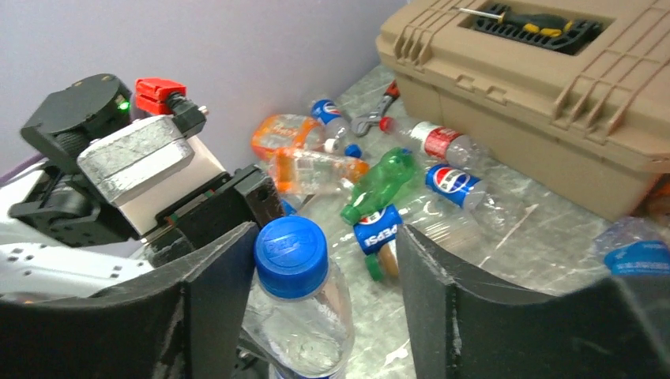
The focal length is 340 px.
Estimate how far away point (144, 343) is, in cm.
6.5
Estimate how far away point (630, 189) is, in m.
0.396
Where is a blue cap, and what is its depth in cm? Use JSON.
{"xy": [290, 256], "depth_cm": 13.1}
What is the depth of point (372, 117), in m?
0.732
